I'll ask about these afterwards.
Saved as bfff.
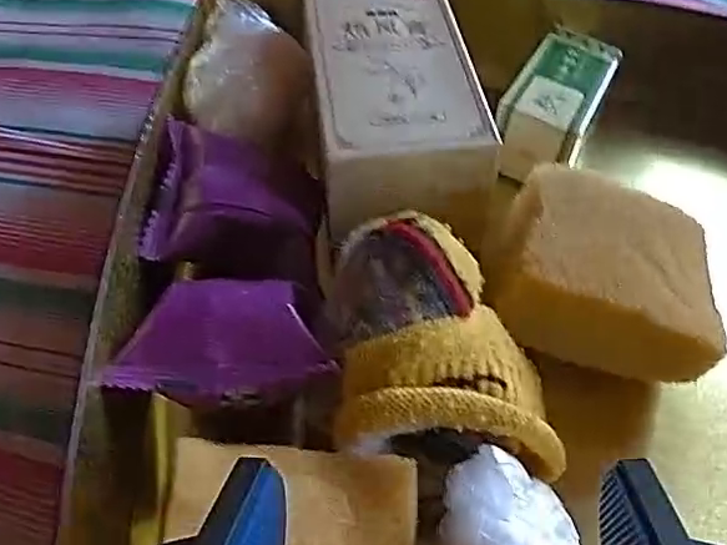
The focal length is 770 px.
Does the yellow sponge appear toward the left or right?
Right.
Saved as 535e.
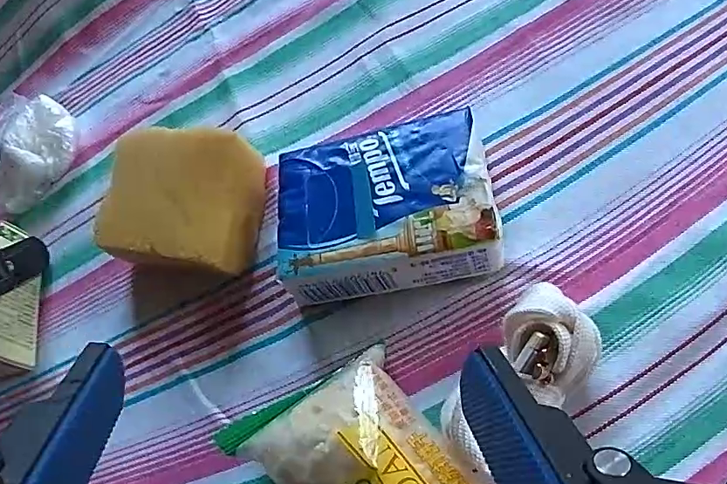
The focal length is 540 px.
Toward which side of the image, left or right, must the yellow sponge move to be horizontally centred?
Right.
